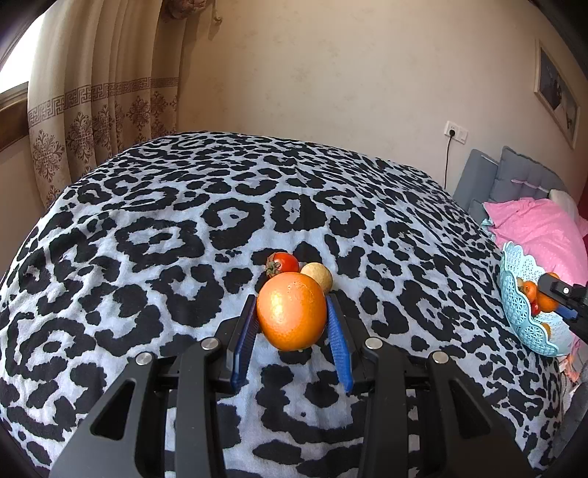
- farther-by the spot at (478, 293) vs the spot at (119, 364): 11 centimetres
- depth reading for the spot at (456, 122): 91 centimetres
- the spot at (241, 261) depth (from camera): 20 centimetres
